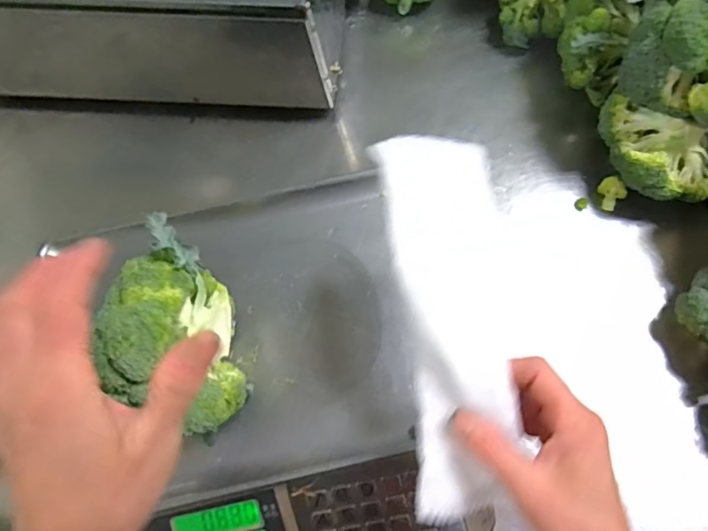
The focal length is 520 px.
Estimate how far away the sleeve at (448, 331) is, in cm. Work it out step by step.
Edge pixels: (426, 136), (475, 513)
Physical span ≈ 22.5 cm
Span in pixels = sqrt((475 - 426)^2 + (513 - 136)^2) = 380 px
Depth = focal length * physical span / span in pixels = 520 * 22.5 / 380 = 30.8 cm
